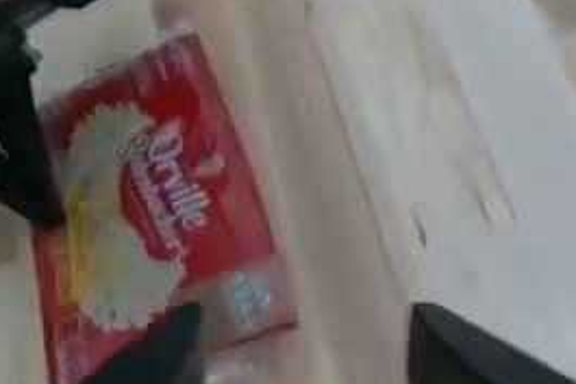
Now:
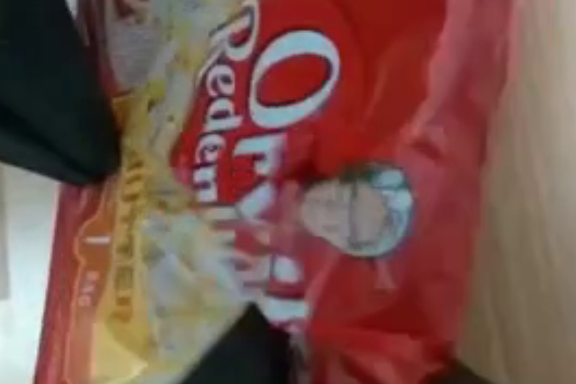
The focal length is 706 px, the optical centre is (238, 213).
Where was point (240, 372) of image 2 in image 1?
on the gripper
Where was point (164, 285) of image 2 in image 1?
[114, 234]
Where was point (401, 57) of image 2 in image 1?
[200, 150]
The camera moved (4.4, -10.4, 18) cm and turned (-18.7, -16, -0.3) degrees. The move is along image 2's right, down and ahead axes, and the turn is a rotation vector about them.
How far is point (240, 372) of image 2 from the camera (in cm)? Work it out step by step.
In image 1: it moves with the camera, so can't triangulate
Depth by eye ≈ 7.9 cm
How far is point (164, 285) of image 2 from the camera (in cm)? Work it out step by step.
In image 1: (114, 234)
Lens distortion: small
Without the rotation = (114, 234) rotated by (18.7, 16, 0.3) degrees = (314, -4)
Disparity in y = -4 − 285 = -289 px
Pixels from centre = -4 − 213 = -217 px
Depth = (focal length × move down − pixels from centre × move ahead) ÷ disparity = (706 × (-10.4) − (-217) × 18) ÷ (-289) = (-7342.4 − (-3906)) ÷ (-289) = -3436.4 ÷ (-289) = 11.9 cm
